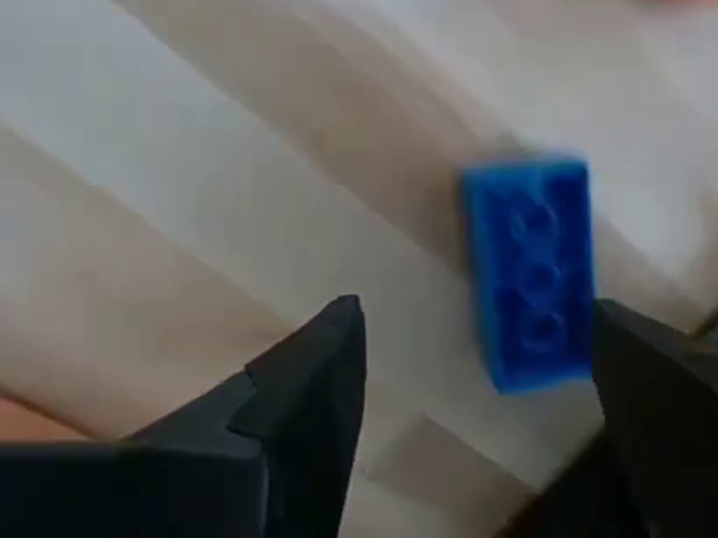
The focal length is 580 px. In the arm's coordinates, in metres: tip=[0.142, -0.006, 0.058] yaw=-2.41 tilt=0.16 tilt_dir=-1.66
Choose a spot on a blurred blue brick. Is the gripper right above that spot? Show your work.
Blurred blue brick: at (530, 270)
Where the gripper would land: (437, 224)
Gap right in the picture ~ 0.024 m
Gap up in the picture ~ -0.009 m
Picture right, in the arm's axes = (cos(yaw), sin(yaw)) = (cos(-2.41), sin(-2.41)) = (-0.744, -0.668)
Picture up, in the arm's axes = (-sin(yaw), cos(yaw)) = (0.668, -0.744)
Move = gap right * picture right + gap up * picture up = 0.024 * (-0.744, -0.668) + (-0.009) * (0.668, -0.744) = (-0.024, -0.009) m
New position = tip + move = (0.142, -0.006) + (-0.024, -0.009) = (0.118, -0.015) m
Distance to move = sqrt((-0.024)**2 + (-0.009)**2) = 0.026 m
Lined up (within 0.02 m)? 0.026 >= 0.02, so no
